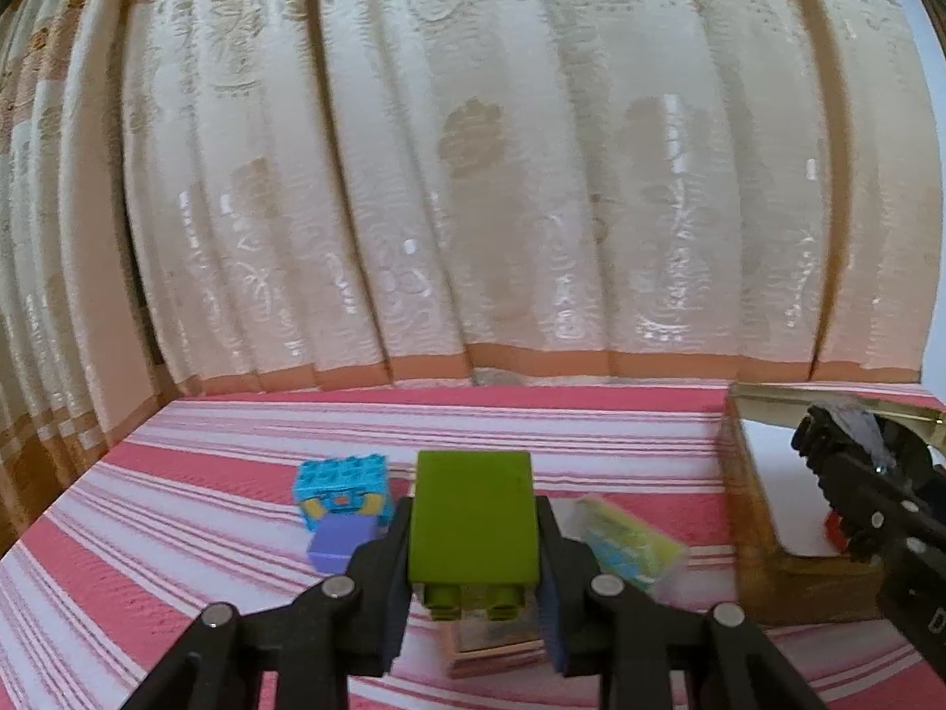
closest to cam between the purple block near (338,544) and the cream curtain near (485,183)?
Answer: the purple block
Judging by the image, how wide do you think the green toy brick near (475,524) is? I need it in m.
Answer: ~0.031 m
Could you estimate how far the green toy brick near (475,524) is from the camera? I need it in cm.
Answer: ~9.7 cm
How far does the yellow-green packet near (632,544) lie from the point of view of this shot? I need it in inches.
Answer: ~7.8 in
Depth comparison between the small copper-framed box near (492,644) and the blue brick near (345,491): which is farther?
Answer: the blue brick
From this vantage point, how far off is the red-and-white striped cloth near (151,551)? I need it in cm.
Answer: ~24.1 cm
